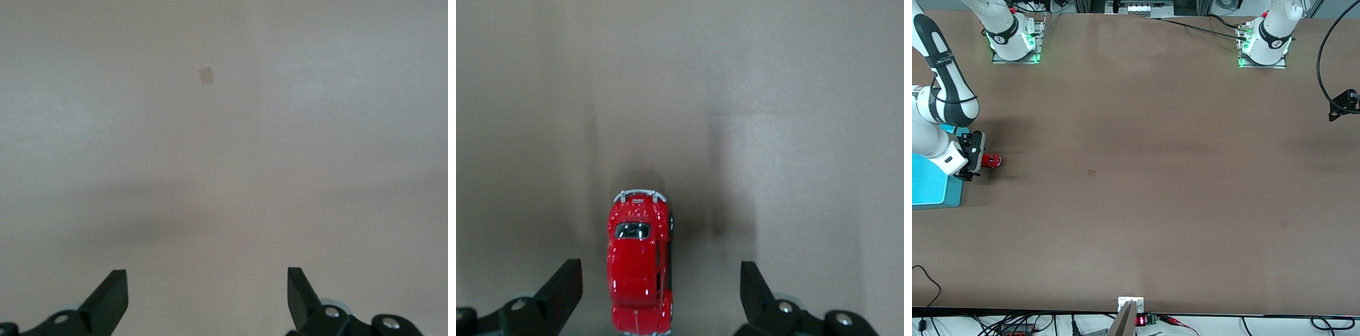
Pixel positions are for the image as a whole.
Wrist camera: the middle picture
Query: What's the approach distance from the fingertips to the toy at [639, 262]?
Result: Around 0.7 cm
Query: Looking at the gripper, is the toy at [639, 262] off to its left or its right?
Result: Left
